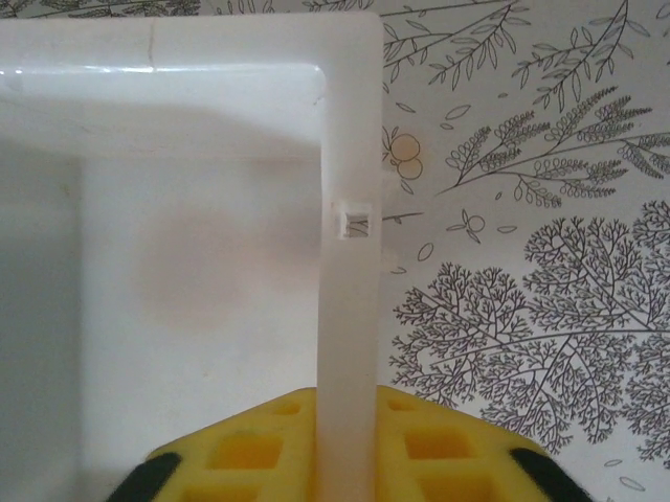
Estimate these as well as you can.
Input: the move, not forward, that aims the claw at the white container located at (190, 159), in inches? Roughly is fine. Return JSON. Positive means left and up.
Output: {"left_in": 2, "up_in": 2}
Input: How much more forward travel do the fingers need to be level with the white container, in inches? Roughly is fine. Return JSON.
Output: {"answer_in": 3}
